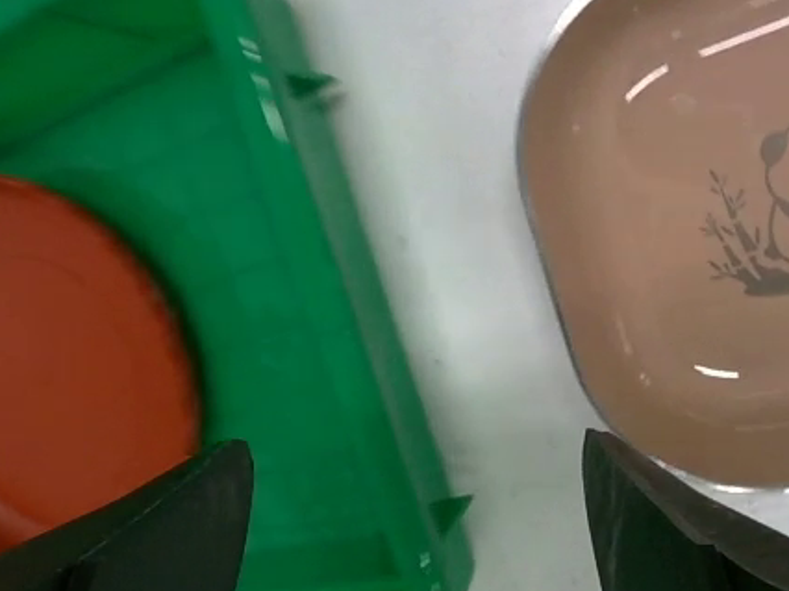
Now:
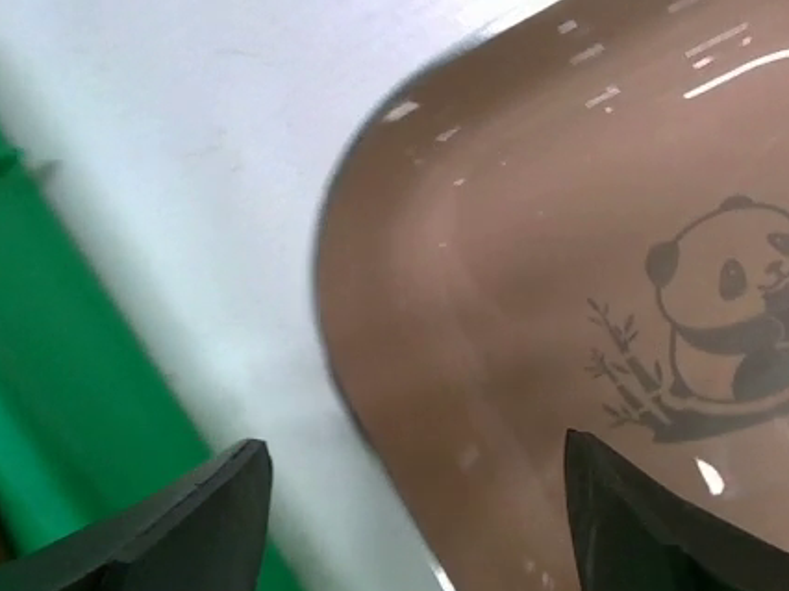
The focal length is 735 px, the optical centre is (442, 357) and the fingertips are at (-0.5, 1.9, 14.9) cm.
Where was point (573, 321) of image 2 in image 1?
[696, 189]
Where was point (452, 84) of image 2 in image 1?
out of view
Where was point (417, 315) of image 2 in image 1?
[580, 174]
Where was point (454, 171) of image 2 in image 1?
[621, 65]
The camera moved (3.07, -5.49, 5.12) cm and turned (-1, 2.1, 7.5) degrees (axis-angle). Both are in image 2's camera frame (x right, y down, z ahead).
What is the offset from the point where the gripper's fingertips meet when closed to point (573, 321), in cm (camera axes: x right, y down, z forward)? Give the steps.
In image 1: (696, 189)
Lens distortion: small
With the camera's turn undone = (696, 189) rotated by (1, -2.1, -7.5) degrees = (643, 148)
Shift in y = 148 - 321 = -173 px
Pixels from centre = 148 - 357 = -209 px
Depth = (focal length * move down - pixels from centre * move ahead) / shift = (735 * (-5.49) - (-209) * 5.12) / (-173) = (-4035.15 - (-1070.08)) / (-173) = -2965.07 / (-173) = 17.1 cm
Right of the camera = (x - centre x) * depth / focal length = (573 - 442) * 17.1 / 735 = 3.0 cm
Down from the camera = (y - centre y) * depth / focal length = (321 - 357) * 17.1 / 735 = -0.8 cm
Offset = (right, down, depth) - fingertips = (3.0, -0.8, 17.1) - (-0.5, 1.9, 14.9) = (3.5, -2.7, 2.2) cm
Would closing now pinch that exact spot? no
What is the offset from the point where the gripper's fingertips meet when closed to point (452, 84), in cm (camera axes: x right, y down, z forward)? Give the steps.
In image 1: out of view, so can't triangulate
Depth by eye ~ 15.6 cm
Right of the camera = (x - centre x) * depth / focal length = (452 - 442) * 15.6 / 735 = 0.2 cm
Down from the camera = (y - centre y) * depth / focal length = (84 - 357) * 15.6 / 735 = -5.8 cm
Offset = (right, down, depth) - fingertips = (0.2, -5.8, 15.6) - (-0.5, 1.9, 14.9) = (0.7, -7.7, 0.7) cm
Would closing now pinch that exact spot? no
